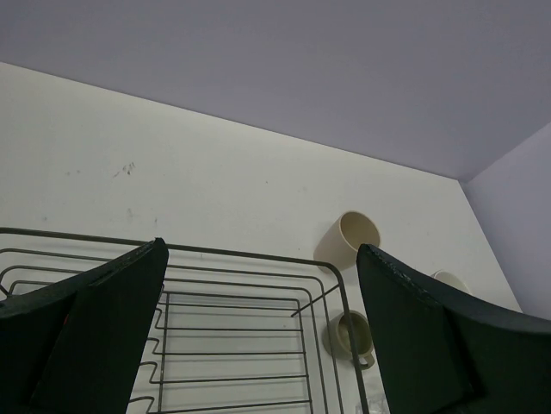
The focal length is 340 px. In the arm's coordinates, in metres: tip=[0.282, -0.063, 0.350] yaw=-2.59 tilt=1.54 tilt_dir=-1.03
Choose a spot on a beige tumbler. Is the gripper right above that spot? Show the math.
Beige tumbler: pixel (353, 230)
Spot straight below the gripper: (154, 382)
Error right in the picture ≈ 0.266 m
Error up in the picture ≈ 0.245 m
Picture right, in the arm's axes = (cos(yaw), sin(yaw)) = (cos(-2.59), sin(-2.59)) = (-0.852, -0.524)
Picture up, in the arm's axes = (-sin(yaw), cos(yaw)) = (0.524, -0.852)
Move = error right × picture right + error up × picture up = 0.266 × (-0.852, -0.524) + 0.245 × (0.524, -0.852) = (-0.098, -0.348) m
Target = tip + move = (0.282, -0.063) + (-0.098, -0.348) = (0.184, -0.411) m
Distance to move = √((-0.098)² + (-0.348)²) = 0.362 m
Lined up (within 0.02 m)? 0.362 ≥ 0.02, so no
